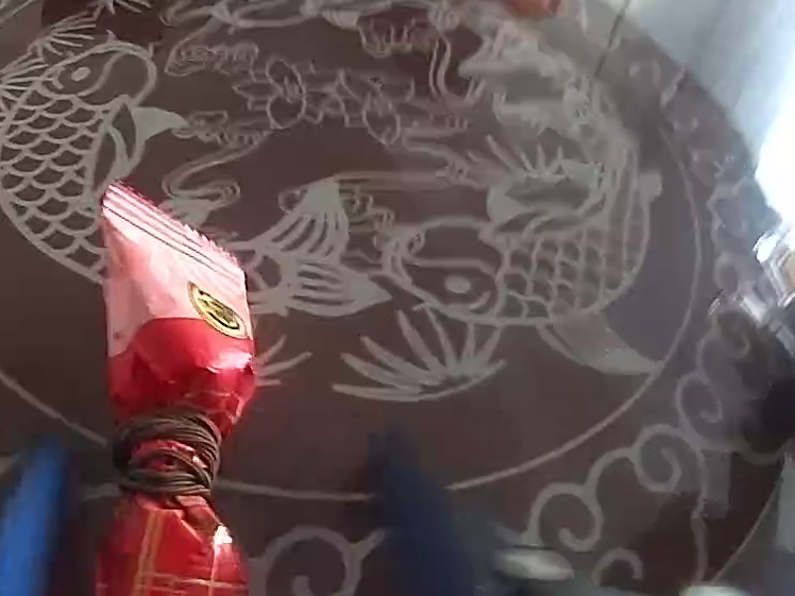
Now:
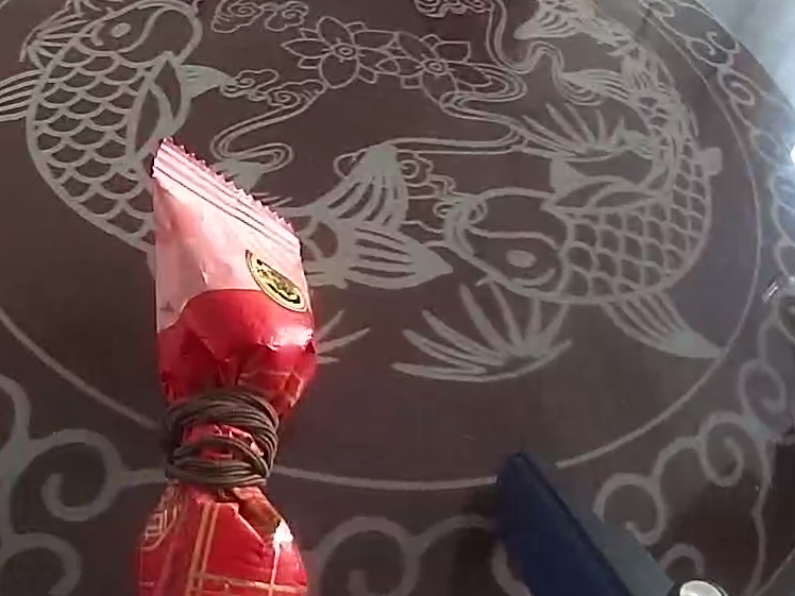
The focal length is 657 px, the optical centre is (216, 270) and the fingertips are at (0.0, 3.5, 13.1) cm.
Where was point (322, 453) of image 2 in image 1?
[266, 468]
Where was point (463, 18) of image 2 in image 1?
[408, 56]
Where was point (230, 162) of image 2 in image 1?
[180, 199]
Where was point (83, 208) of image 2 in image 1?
[44, 244]
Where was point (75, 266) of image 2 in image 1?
[37, 298]
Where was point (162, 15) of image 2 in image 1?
[119, 59]
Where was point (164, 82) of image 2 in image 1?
[120, 124]
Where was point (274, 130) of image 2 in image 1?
[223, 168]
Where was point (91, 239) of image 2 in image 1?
[52, 273]
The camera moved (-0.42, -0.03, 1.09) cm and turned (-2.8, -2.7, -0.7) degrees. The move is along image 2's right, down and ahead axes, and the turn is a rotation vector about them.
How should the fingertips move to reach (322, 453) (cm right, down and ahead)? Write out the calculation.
Same point in image 1: (266, 468)
Lens distortion: too large to triangulate
Depth by eye ≈ 11.7 cm
Right of the camera ≈ 2.0 cm
Down from the camera ≈ 3.4 cm
Offset = (right, down, depth) - fingertips = (2.0, 3.4, 11.7) - (0.0, 3.5, 13.1) = (2.0, -0.1, -1.4) cm
Would closing now pinch that exact spot? yes
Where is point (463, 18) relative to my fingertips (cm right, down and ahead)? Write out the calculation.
Same point in image 1: (408, 56)
Lens distortion: too large to triangulate
Depth by eye ≈ 19.5 cm
Right of the camera ≈ 8.2 cm
Down from the camera ≈ -8.3 cm
Offset = (right, down, depth) - fingertips = (8.2, -8.3, 19.5) - (0.0, 3.5, 13.1) = (8.2, -11.8, 6.4) cm
Would closing now pinch that exact spot? no
